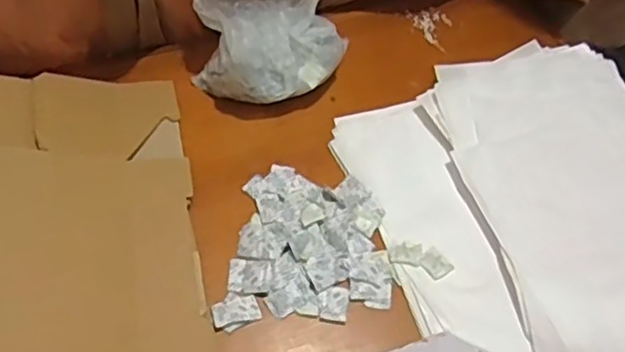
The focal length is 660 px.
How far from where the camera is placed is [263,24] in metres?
0.86

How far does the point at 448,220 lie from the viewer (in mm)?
821

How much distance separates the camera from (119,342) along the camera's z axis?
0.70 metres

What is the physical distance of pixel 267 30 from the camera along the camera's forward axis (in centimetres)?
86.1

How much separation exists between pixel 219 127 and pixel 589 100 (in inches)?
19.37

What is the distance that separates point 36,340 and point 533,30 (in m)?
0.80

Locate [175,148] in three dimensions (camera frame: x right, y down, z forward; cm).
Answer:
(-17.8, -3.5, 83.7)

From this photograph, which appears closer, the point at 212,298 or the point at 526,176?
the point at 212,298

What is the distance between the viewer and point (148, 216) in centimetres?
78.2

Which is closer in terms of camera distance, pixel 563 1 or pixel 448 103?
pixel 448 103

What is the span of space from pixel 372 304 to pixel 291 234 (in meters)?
0.12

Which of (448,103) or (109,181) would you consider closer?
(109,181)

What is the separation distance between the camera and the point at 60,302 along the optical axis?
2.296 feet

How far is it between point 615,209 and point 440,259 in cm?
21.7

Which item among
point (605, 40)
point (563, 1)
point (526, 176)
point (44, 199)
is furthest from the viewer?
point (605, 40)

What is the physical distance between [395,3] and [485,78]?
204 mm

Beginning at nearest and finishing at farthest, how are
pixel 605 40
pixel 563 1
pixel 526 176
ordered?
pixel 526 176, pixel 563 1, pixel 605 40

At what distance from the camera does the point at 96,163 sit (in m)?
0.79

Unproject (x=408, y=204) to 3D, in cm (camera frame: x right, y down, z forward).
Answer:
(11.6, 3.5, 82.8)

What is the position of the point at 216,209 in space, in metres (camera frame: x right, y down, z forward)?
(-0.118, 0.041, 0.805)

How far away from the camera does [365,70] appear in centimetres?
94.5

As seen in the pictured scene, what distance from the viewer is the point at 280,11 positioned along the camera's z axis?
2.892 ft

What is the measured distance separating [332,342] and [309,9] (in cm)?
43.6
